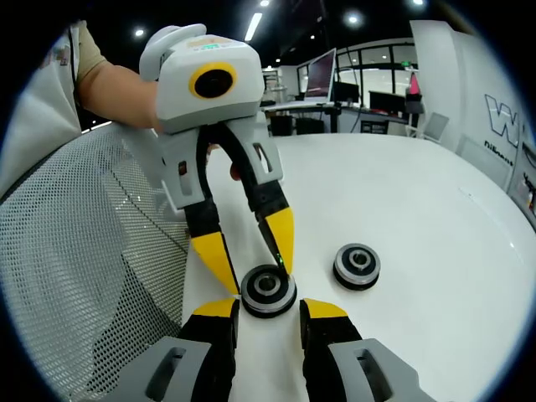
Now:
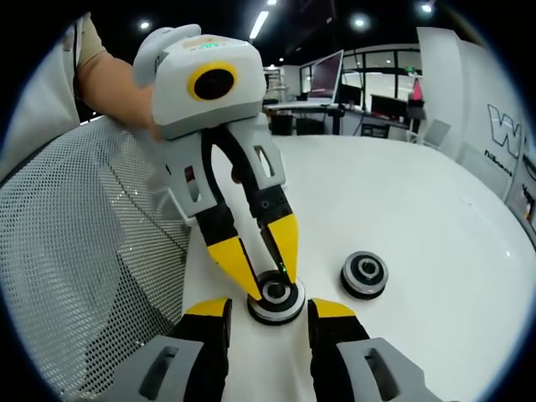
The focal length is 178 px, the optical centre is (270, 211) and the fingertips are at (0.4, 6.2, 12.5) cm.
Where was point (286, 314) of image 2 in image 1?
[278, 305]
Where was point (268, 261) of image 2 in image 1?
[264, 254]
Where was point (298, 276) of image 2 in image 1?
[292, 269]
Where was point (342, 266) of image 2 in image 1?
[334, 258]
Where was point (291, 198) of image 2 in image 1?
[288, 193]
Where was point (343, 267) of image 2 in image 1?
[335, 259]
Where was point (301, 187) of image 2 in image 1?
[299, 183]
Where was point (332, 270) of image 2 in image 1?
[325, 263]
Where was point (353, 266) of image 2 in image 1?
[344, 258]
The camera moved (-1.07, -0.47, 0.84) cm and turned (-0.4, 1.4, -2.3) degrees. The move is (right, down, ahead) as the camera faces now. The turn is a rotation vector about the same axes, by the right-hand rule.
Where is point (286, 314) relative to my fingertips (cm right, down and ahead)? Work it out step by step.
In image 1: (278, 305)
Lens distortion: too large to triangulate
Estimated depth ≈ 10.5 cm
Right of the camera ≈ 1.1 cm
Down from the camera ≈ 6.9 cm
Offset = (right, down, depth) − fingertips = (1.1, 6.9, 10.5) − (0.4, 6.2, 12.5) = (0.7, 0.7, -2.0) cm
Is that point where the fingertips would close? yes
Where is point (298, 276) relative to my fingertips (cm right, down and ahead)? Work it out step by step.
In image 1: (292, 269)
Lens distortion: small
Without the rotation = (292, 269) rotated by (0.4, -1.4, 2.3) degrees = (285, 268)
Parallax in x = 285 − 298 = -13 px
Pixels from centre = 285 − 270 = 15 px
Depth = (focal length × move right − pixels from centre × move ahead) ÷ parallax = (178 × (-1.07) − 15 × 0.84) ÷ (-13) = (-190.46 − 12.6) ÷ (-13) = -203.06 ÷ (-13) = 15.6 cm
Right of the camera ≈ 2.6 cm
Down from the camera ≈ 6.0 cm
Offset = (right, down, depth) − fingertips = (2.6, 6.0, 15.6) − (0.4, 6.2, 12.5) = (2.2, -0.2, 3.1) cm
Is that point where the fingertips would close? no
